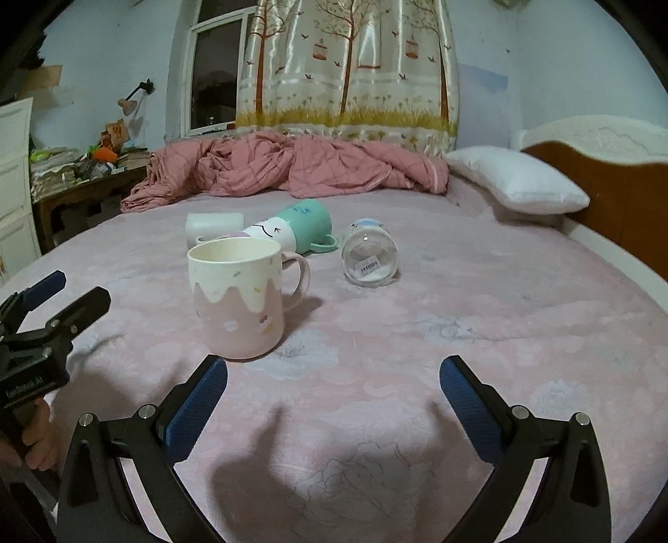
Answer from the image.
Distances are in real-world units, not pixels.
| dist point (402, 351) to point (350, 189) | 89.6 centimeters. |
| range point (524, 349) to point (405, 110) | 125.4 centimeters. |
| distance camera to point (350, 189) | 100.2 centimeters. |
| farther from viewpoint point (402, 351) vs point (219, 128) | Point (219, 128). |
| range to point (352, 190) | 100.2 centimeters. |
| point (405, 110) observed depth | 103.8 centimeters. |
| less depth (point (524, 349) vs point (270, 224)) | Point (524, 349). |
